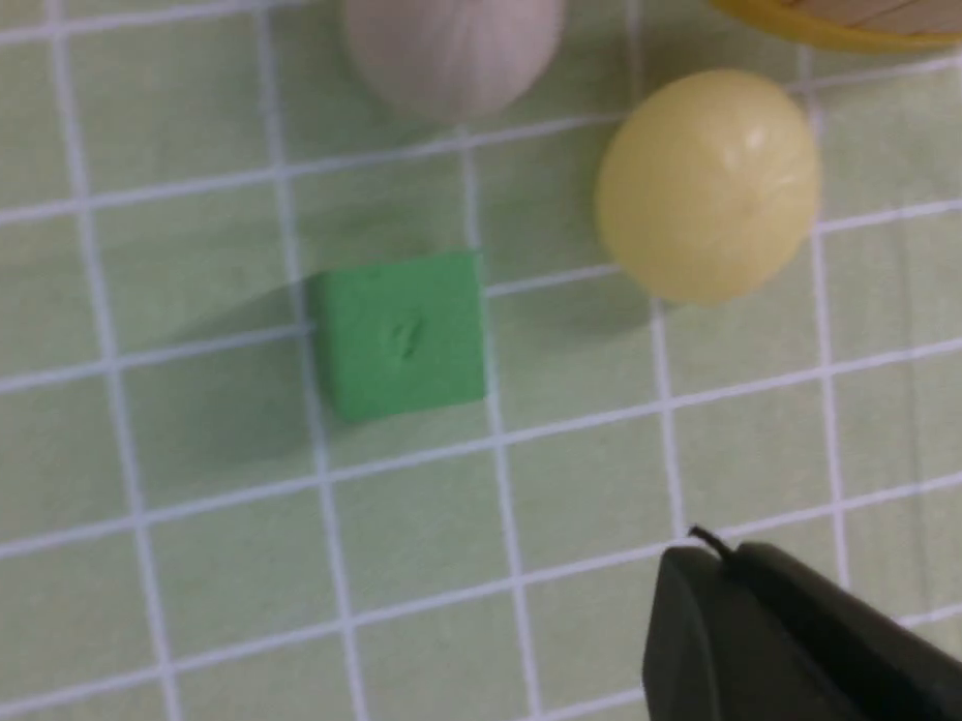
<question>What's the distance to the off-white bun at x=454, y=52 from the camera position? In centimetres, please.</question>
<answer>21.2</answer>
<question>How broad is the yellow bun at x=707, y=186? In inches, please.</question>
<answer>2.2</answer>
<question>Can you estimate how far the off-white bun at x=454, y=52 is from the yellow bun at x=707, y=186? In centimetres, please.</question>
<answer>6.7</answer>
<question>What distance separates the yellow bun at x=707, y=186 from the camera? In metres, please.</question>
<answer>0.219</answer>
